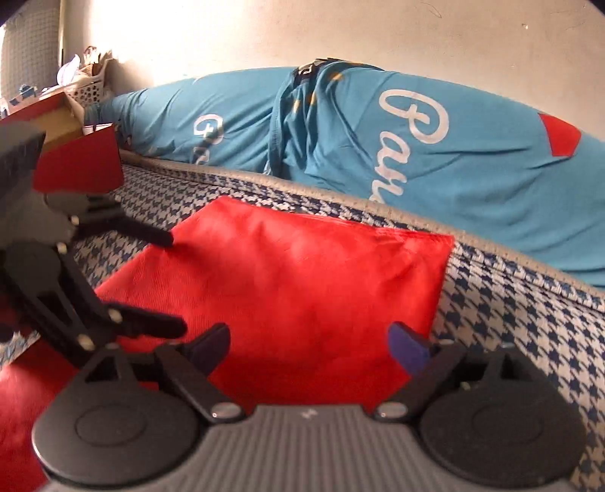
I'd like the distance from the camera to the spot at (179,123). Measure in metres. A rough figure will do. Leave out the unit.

0.44

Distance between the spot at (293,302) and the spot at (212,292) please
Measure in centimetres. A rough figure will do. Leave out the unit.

6

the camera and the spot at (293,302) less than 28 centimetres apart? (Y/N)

Y

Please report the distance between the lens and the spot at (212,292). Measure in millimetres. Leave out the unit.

190

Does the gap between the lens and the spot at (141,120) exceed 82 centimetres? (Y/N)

N

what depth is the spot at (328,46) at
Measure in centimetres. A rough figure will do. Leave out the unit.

33

